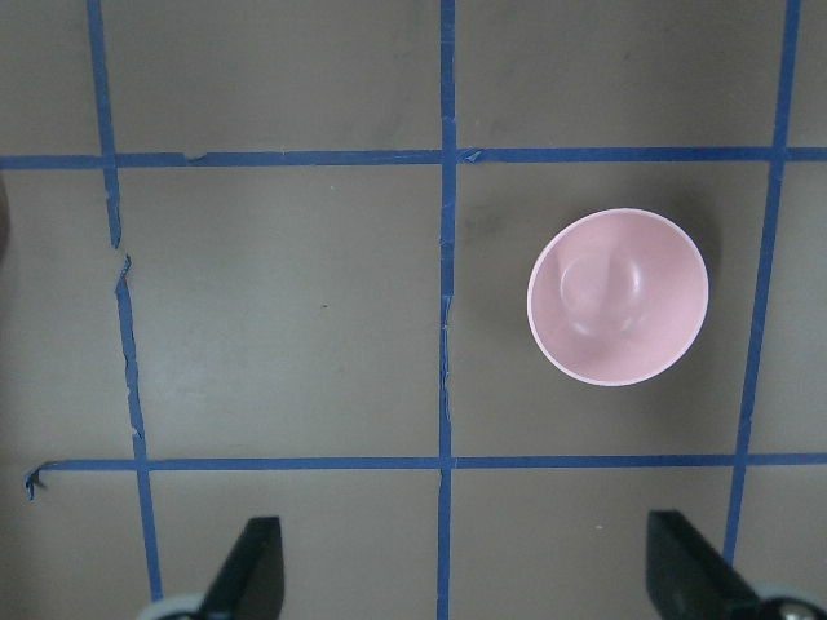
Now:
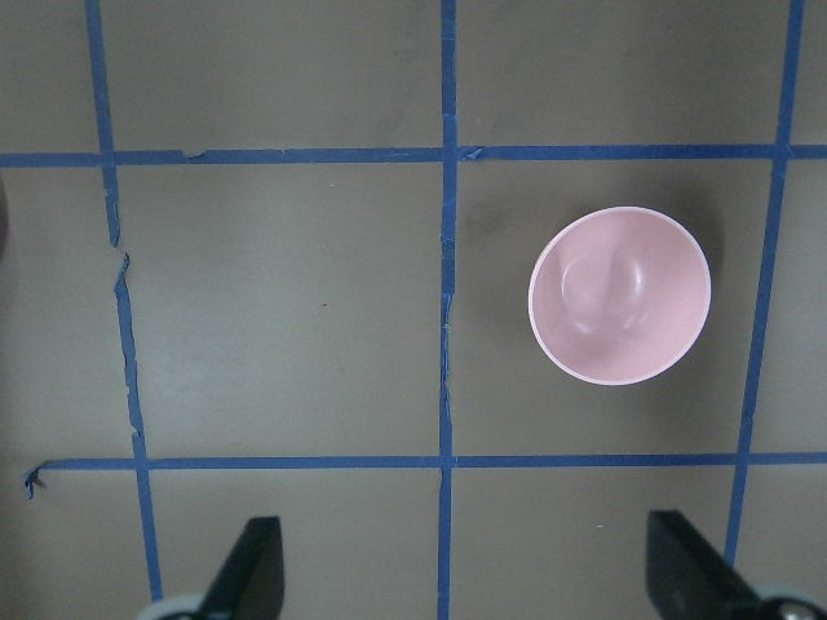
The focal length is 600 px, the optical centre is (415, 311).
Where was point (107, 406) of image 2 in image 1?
[108, 407]
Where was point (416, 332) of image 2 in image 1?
[416, 333]
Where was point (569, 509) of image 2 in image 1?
[568, 510]
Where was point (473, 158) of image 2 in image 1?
[472, 160]
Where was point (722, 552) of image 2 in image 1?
[722, 552]
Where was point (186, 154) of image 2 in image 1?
[187, 156]
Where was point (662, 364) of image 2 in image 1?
[660, 365]
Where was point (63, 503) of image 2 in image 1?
[64, 504]
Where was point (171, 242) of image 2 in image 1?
[171, 243]
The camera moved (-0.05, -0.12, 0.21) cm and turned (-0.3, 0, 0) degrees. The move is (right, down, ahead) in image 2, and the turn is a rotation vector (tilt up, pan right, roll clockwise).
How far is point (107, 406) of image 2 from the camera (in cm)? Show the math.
In image 1: (108, 407)
Lens distortion: small
Corrected for the turn = (108, 407) rotated by (0.3, 0, 0) degrees = (108, 404)
Parallax in y = 404 - 406 = -2 px, too small to triangulate
Depth by eye ≈ 46.7 cm
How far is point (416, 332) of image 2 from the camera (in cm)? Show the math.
In image 1: (416, 333)
Lens distortion: small
Corrected for the turn = (416, 333) rotated by (0.3, 0, 0) degrees = (416, 330)
Parallax in y = 330 - 332 = -2 px, too small to triangulate
Depth by eye ≈ 45.6 cm
